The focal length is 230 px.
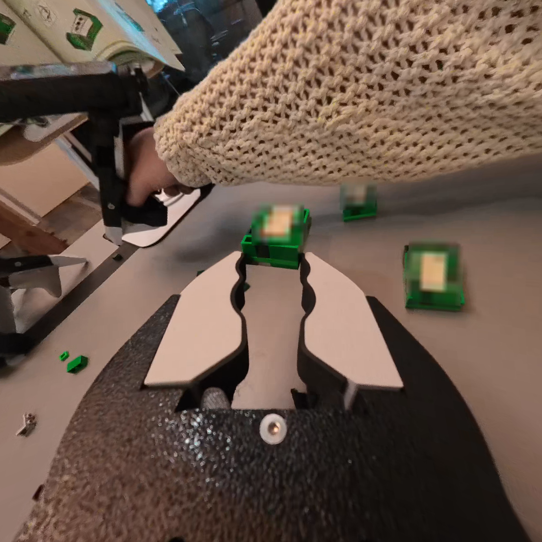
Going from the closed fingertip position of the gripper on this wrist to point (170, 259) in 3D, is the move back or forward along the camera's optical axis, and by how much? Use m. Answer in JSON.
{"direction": "forward", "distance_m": 0.160}

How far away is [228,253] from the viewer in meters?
0.28

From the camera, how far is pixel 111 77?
6.89 inches

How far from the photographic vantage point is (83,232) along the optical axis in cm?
214.9

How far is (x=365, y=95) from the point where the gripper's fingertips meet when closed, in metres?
0.12

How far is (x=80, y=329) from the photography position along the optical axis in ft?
0.91

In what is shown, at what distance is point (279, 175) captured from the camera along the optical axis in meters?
0.20

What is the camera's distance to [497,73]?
0.13m

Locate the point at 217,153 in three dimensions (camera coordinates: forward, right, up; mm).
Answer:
(191, -45, 98)

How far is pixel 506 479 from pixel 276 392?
125 mm

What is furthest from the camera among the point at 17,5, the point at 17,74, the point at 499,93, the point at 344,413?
the point at 17,5

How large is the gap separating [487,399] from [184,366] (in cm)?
16.8

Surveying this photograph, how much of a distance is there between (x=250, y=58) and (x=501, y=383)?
0.26m

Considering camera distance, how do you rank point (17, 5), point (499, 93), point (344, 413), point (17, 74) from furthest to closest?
point (17, 5)
point (17, 74)
point (499, 93)
point (344, 413)

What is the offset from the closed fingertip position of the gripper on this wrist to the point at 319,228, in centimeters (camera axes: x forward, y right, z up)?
(10.9, 5.4, 3.8)

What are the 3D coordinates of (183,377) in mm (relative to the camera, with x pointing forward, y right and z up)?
(63, -24, -30)

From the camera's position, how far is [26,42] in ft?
0.73

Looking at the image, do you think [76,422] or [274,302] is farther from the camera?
[274,302]

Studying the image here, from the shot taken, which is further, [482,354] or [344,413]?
[482,354]

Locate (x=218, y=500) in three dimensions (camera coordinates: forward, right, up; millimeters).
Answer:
(40, -9, -41)

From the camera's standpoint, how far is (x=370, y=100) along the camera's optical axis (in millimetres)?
147

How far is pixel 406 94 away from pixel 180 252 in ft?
0.91

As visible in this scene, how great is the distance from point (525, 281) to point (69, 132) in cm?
48.1

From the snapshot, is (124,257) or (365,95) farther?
(124,257)

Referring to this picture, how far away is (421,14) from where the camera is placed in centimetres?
11.9

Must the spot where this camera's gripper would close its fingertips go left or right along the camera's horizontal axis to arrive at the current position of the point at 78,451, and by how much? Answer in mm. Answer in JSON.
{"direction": "left", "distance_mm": 42}

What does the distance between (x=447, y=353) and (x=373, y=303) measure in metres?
0.10
